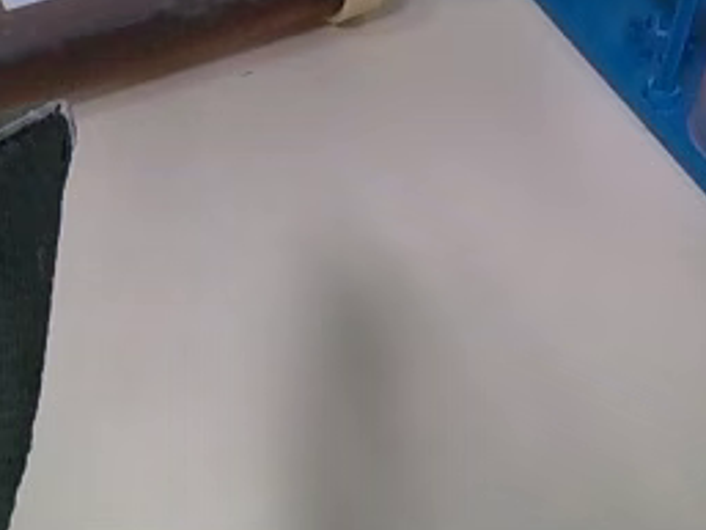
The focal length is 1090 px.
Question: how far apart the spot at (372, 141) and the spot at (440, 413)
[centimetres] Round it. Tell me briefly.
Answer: The real-world distance between the spot at (372, 141) and the spot at (440, 413) is approximately 7 cm.

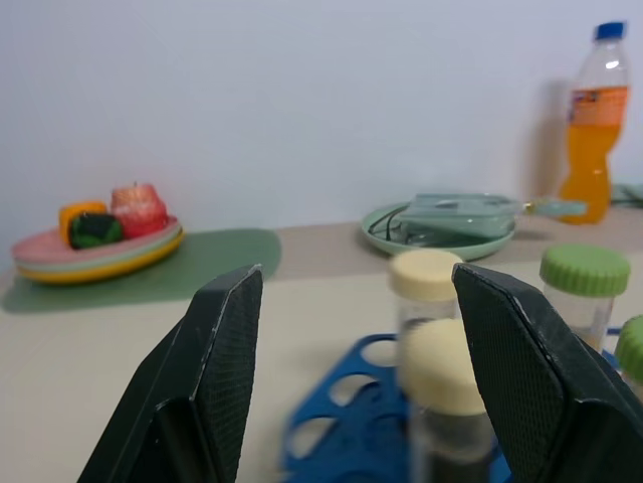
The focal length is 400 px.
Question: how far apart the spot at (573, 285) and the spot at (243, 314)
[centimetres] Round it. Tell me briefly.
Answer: The real-world distance between the spot at (573, 285) and the spot at (243, 314) is approximately 15 cm.

